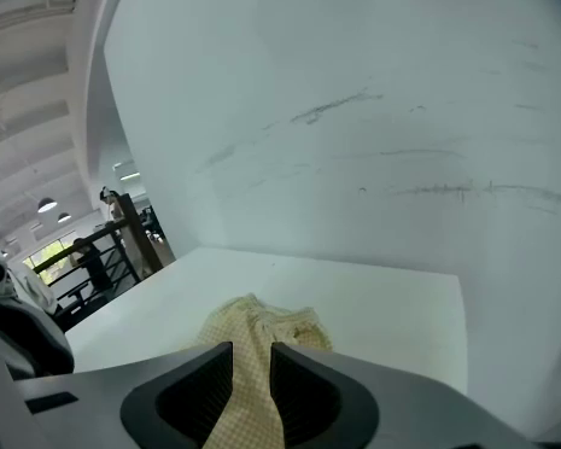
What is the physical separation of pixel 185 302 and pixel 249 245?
250 mm

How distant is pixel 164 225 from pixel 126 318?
659 millimetres

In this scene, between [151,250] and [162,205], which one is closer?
[162,205]

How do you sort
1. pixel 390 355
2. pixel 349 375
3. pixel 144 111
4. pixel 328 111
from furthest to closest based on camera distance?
pixel 144 111, pixel 328 111, pixel 390 355, pixel 349 375

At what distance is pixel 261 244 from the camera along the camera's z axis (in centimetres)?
51.5

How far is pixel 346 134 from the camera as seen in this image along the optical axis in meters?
0.300

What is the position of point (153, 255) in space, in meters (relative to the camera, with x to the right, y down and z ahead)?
(-1.522, 0.340, 1.848)

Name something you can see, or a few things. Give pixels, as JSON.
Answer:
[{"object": "cloth", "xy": [246, 424]}]

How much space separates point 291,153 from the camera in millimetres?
369

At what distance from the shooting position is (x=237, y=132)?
0.418 metres

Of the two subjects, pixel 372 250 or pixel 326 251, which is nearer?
pixel 372 250

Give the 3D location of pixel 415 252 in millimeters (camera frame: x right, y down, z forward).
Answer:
(246, 44, 296)

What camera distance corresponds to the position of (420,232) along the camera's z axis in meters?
0.283

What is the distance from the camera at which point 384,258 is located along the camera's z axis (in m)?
0.332

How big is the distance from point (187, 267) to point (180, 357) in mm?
563

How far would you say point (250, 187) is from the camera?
1.514 feet

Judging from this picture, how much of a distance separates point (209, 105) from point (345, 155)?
372 millimetres

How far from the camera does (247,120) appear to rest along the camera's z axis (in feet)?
1.279
